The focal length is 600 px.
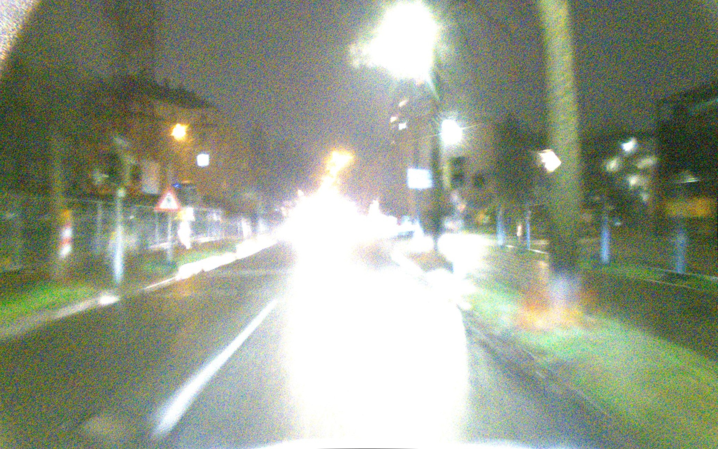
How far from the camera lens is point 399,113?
24.9 metres

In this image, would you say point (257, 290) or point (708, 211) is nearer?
point (708, 211)

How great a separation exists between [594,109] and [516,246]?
16.5 metres

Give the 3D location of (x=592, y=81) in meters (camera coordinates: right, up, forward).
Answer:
(2.95, 1.72, 7.84)

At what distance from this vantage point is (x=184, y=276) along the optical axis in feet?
57.9

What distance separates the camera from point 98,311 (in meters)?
10.3

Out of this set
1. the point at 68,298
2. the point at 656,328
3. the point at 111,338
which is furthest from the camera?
the point at 68,298

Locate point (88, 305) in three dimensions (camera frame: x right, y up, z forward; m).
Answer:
(-5.14, -1.49, 11.23)

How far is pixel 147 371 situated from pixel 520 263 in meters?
4.82

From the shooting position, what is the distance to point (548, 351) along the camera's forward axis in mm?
6659

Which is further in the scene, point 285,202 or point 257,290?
point 285,202

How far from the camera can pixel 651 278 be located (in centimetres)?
1257

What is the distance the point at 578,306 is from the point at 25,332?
25.8 feet

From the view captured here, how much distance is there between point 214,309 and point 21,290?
3.65 m

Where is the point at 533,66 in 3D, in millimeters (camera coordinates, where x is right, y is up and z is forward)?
(2236, 1948, 8010)

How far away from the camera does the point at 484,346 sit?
24.0 ft

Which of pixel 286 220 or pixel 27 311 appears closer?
pixel 27 311

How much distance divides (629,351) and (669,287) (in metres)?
5.83

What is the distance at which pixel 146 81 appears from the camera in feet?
129

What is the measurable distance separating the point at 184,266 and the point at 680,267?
1337cm

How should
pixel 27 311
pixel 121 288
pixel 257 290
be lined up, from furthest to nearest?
pixel 121 288 → pixel 257 290 → pixel 27 311

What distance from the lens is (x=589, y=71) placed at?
789 cm

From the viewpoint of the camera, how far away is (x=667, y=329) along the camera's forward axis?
23.4ft
